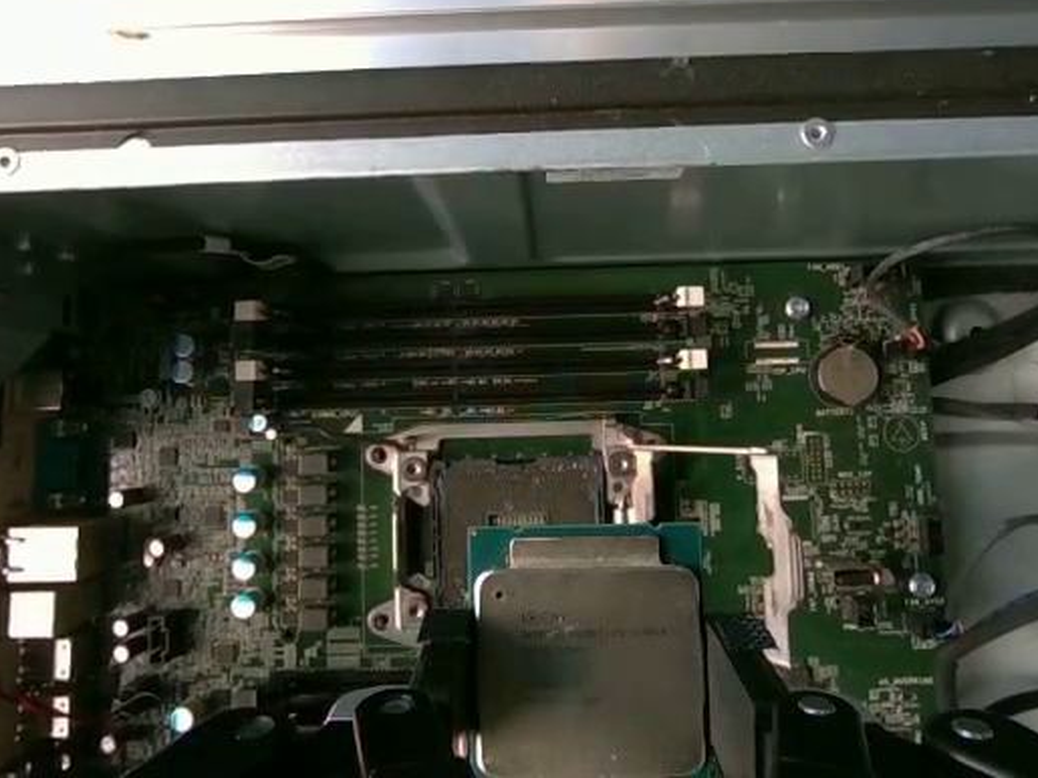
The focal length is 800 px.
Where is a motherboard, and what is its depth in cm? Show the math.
Pixel: (317, 436)
Endpoints: (130, 520), (936, 487)
Size in pixels = √((936 - 130)² + (520 - 487)²) = 807 px
Physical size ≈ 27.7 cm
Distance from the camera = focal length · physical size / size in pixels = 800 · 27.7 / 807 = 27.5 cm
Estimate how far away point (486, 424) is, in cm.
27.5
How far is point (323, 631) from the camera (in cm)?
26.8
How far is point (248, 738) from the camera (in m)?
0.097
